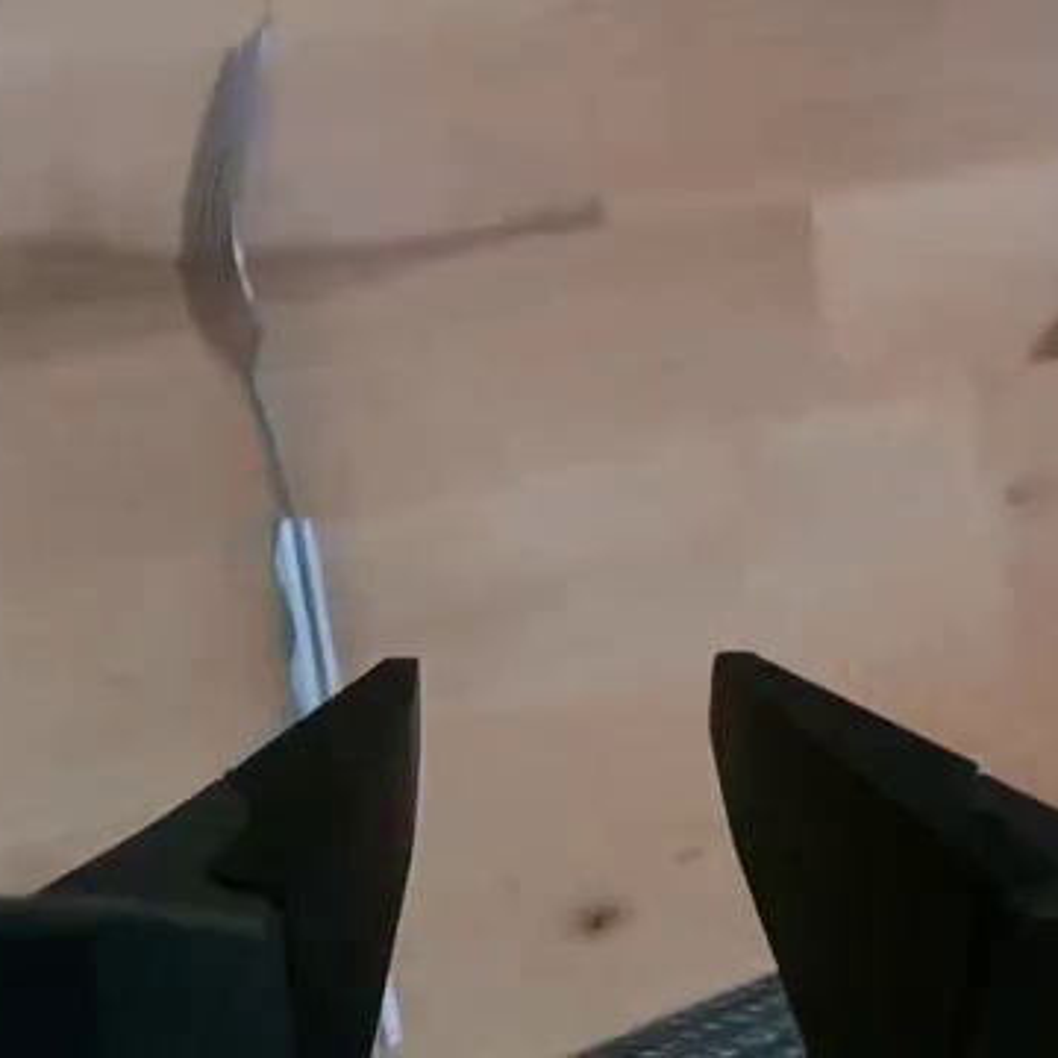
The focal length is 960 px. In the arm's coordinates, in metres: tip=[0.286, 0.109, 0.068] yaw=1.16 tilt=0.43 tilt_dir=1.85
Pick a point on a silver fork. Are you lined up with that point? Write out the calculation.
Silver fork: pixel (254, 351)
Where the gripper would land: (407, 614)
Gap right in the image ≈ -0.027 m
Gap up in the image ≈ 0.047 m
Image right, in the arm's axes = (cos(yaw), sin(yaw)) = (cos(1.16), sin(1.16)) = (0.399, 0.917)
Image up, in the arm's axes = (-sin(yaw), cos(yaw)) = (-0.917, 0.399)
Move = gap right × image right + gap up × image up = -0.027 × (0.399, 0.917) + 0.047 × (-0.917, 0.399) = (-0.054, -0.006) m
Target = tip + move = (0.286, 0.109) + (-0.054, -0.006) = (0.232, 0.103) m
Length of the move = √((-0.054)² + (-0.006)²) = 0.054 m
Lined up (within 0.02 m)? 0.054 ≥ 0.02, so no
